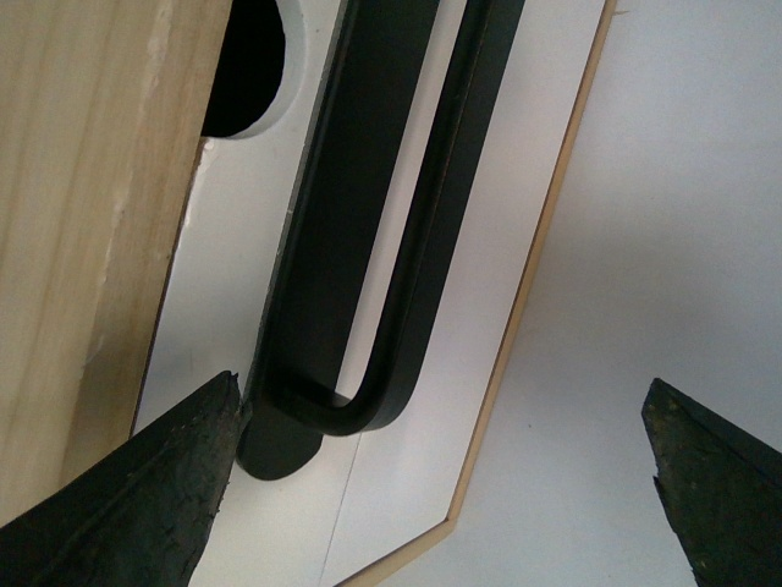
Input: Tell me the gap between the fingertips and the handle at (299, 409). (Unit: millimeters)
Output: 36 mm
